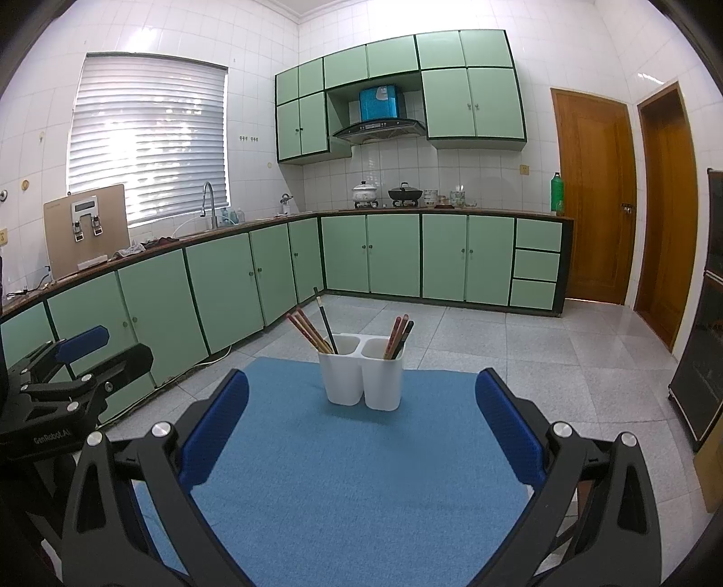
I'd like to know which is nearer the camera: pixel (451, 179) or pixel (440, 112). pixel (440, 112)
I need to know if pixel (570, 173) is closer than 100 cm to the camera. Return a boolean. false
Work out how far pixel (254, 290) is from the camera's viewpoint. 180 cm
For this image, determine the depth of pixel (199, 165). 178 cm
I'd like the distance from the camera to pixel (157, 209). 153 cm
